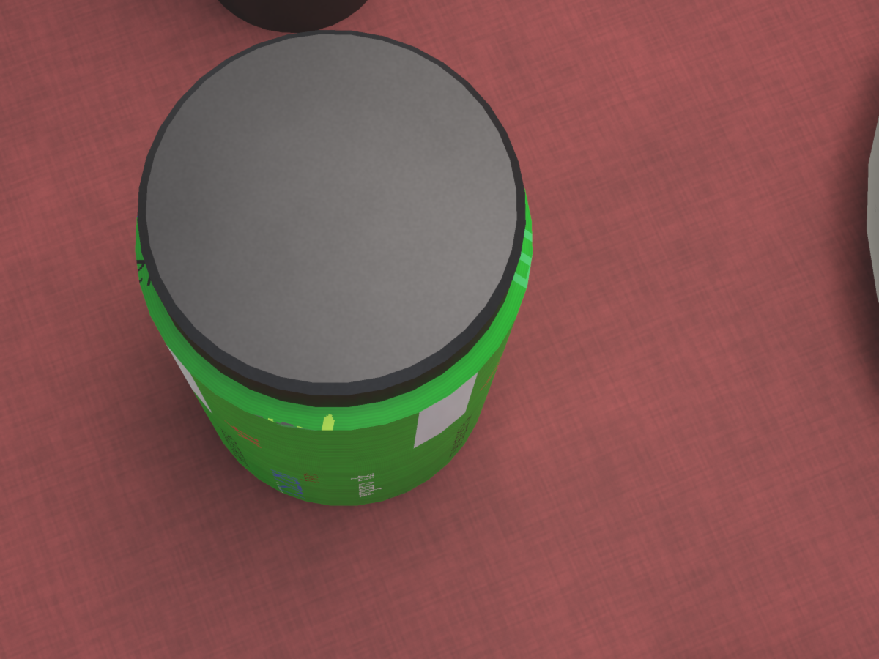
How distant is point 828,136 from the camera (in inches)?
17.06

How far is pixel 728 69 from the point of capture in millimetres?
438

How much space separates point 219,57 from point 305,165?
0.554 ft

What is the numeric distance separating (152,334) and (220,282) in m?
0.145

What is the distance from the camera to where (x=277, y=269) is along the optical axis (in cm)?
26.9

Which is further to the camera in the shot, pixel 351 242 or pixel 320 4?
pixel 320 4

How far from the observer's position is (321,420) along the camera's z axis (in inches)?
11.05

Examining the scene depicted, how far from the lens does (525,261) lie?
11.49 inches

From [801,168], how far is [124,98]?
209 millimetres

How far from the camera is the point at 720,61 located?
1.437ft

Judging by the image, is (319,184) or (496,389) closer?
(319,184)

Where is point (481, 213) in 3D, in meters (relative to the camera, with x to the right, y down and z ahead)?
(0.008, -0.023, 0.274)

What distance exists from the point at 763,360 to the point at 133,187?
195mm

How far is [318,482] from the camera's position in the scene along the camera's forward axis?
35.1 cm

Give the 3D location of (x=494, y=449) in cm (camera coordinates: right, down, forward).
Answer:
(1.6, 3.5, 40.3)

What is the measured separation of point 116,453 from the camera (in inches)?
15.66

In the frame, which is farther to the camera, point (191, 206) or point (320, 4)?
point (320, 4)

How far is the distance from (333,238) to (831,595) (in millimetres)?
205

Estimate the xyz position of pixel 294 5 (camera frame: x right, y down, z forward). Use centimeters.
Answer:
(-4.3, -9.7, 41.7)

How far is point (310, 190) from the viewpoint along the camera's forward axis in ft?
0.898

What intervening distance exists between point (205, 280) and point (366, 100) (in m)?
0.049
